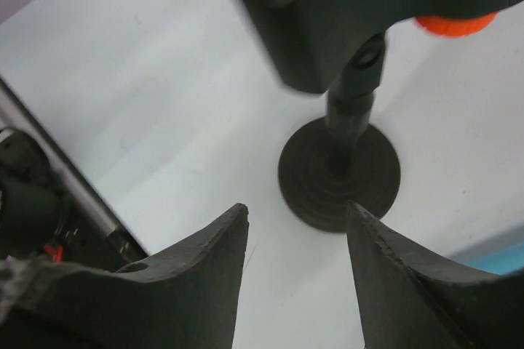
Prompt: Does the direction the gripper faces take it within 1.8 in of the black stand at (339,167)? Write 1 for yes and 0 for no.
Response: 0

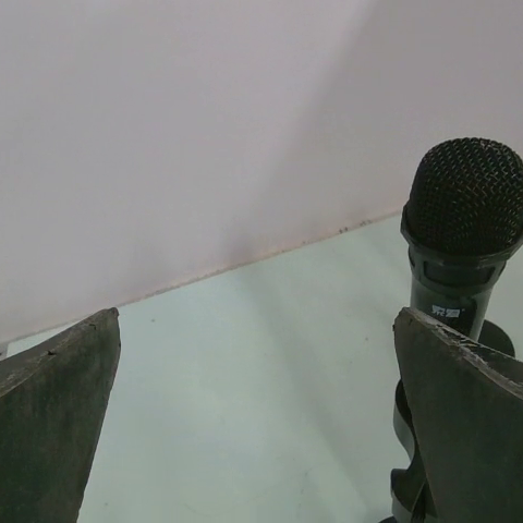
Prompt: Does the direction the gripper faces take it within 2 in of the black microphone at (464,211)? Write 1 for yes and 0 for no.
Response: 0

